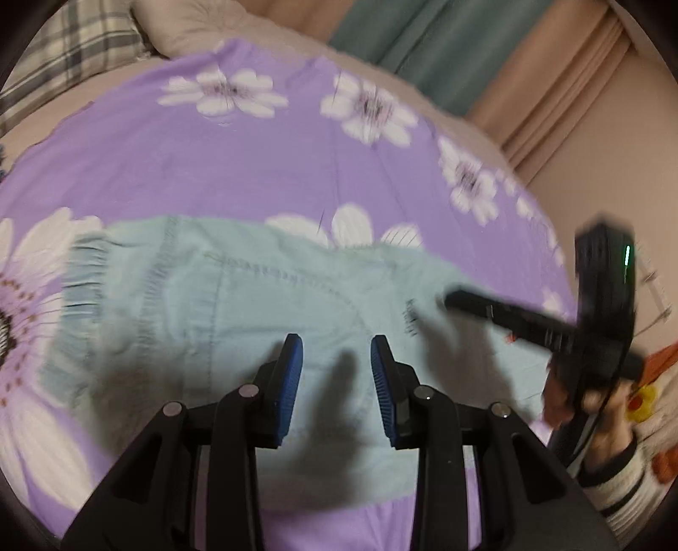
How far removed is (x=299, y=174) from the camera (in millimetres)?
273

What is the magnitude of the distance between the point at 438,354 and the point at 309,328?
117 mm

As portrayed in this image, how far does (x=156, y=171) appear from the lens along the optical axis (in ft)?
0.591

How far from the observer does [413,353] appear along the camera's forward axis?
0.191 meters

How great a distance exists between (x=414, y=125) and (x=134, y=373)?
63.2 centimetres

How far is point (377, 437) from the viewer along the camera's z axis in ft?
0.433

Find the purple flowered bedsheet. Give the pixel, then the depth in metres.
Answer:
(254, 161), 0.252 metres

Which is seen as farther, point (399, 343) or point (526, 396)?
point (526, 396)

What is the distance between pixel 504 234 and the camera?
1.709ft

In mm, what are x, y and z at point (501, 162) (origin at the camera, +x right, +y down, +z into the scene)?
(766, -540, 974)

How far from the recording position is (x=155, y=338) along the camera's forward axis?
0.366 feet

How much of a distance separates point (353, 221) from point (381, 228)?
0.035 m

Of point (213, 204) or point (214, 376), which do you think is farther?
point (213, 204)

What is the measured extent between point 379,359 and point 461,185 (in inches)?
21.29

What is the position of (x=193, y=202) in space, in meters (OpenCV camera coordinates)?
(-0.120, -0.061, 0.183)

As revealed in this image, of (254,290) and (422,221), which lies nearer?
(254,290)

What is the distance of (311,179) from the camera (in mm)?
278

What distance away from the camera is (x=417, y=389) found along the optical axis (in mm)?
79
